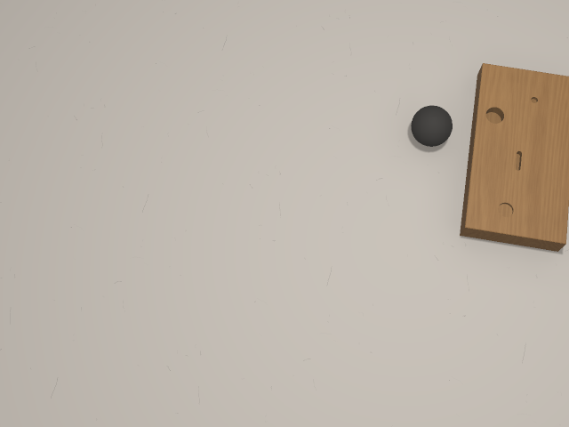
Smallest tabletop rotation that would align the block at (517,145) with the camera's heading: 9 deg
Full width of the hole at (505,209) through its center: 0.013 meters
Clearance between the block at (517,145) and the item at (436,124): 0.019 meters
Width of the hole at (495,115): 0.016 meters
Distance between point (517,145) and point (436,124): 0.073 meters
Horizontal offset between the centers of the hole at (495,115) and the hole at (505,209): 0.087 meters
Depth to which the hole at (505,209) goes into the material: 0.003 meters
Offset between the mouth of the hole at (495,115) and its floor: 0.010 meters
